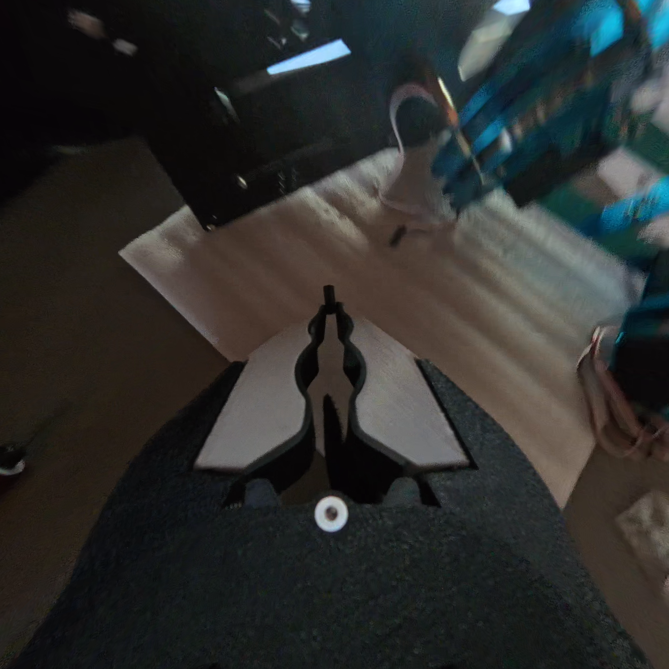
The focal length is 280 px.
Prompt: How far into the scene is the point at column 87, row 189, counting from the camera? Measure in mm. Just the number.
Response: 196

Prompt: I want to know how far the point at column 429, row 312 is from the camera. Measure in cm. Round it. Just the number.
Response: 20

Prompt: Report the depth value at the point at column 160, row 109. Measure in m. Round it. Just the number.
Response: 0.11

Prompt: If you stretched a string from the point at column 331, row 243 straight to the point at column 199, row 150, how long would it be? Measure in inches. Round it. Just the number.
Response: 4

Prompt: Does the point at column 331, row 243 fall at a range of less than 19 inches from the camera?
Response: yep

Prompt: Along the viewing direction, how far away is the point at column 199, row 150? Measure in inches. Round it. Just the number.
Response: 5

